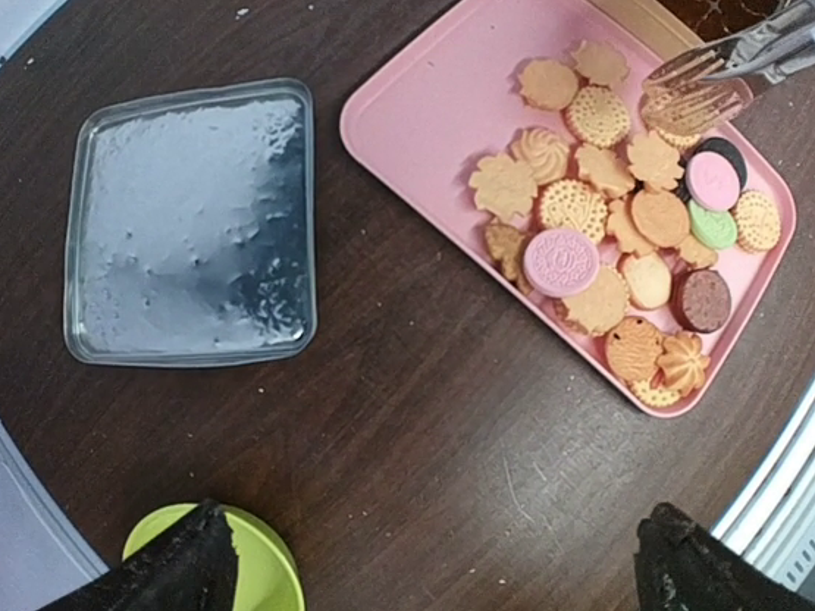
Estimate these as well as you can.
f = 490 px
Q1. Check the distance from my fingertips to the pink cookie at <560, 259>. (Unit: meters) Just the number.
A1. 0.214

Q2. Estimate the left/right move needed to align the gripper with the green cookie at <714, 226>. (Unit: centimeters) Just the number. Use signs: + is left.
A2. -19.2

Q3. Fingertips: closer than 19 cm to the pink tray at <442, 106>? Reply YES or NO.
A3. NO

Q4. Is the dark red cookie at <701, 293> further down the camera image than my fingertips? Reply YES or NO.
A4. NO

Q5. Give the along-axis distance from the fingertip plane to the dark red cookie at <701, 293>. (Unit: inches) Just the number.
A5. 8.1

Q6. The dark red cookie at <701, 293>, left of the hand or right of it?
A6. right

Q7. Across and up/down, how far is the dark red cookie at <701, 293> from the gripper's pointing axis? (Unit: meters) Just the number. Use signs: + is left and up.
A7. (-0.176, -0.041)

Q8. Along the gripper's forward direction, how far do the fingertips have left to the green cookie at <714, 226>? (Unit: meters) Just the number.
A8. 0.231

